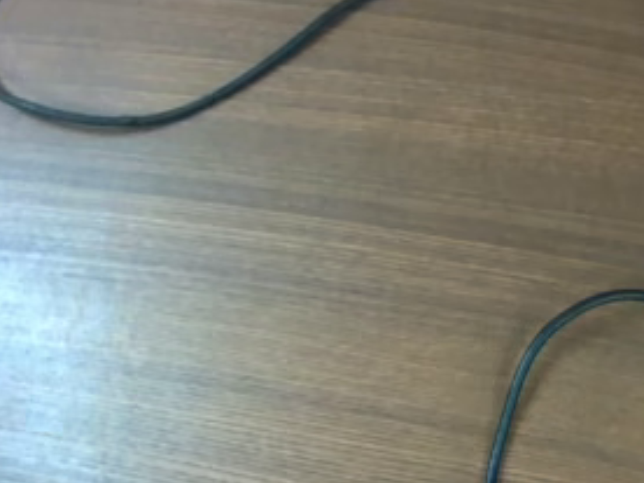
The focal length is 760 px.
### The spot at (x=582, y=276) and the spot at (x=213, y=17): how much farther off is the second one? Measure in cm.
The spot at (x=213, y=17) sits 10.4 cm further back.

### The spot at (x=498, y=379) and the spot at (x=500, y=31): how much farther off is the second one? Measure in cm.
The spot at (x=500, y=31) sits 7.1 cm further back.

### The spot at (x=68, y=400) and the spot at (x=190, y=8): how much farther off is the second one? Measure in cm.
The spot at (x=190, y=8) sits 7.6 cm further back.

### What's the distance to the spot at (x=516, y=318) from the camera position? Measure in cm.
I'd estimate 37.7 cm.

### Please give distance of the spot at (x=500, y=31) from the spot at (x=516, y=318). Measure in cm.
It comes to 17.3 cm.

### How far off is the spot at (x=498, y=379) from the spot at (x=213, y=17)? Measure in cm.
My estimate is 27.8 cm.

